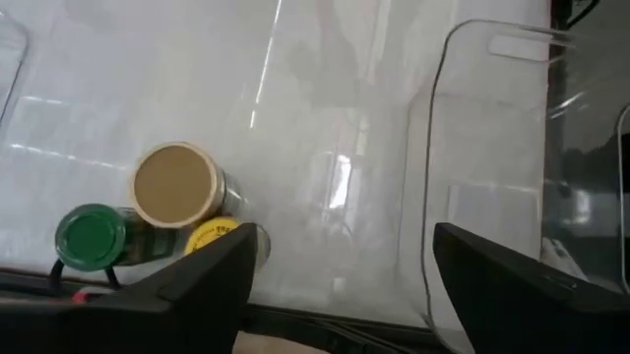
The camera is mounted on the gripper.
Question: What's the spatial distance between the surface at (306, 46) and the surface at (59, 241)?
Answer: Best guess: 0.286 m.

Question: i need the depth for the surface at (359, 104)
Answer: About 0.349 m.

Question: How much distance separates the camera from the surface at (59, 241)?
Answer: Its depth is about 0.206 m.

